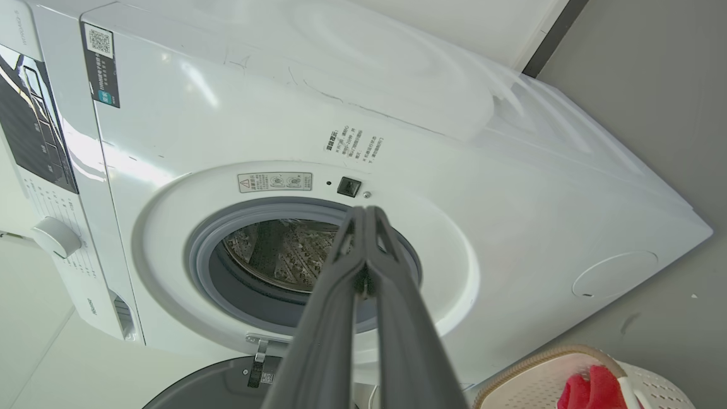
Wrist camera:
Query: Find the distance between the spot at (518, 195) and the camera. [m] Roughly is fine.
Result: around 0.32 metres
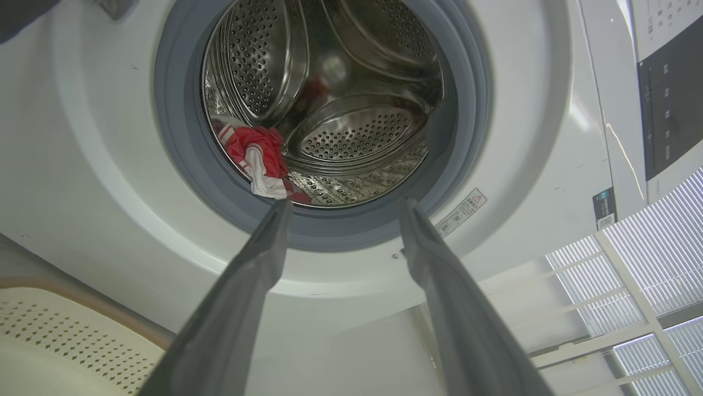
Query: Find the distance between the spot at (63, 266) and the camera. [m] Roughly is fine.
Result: around 0.38 metres
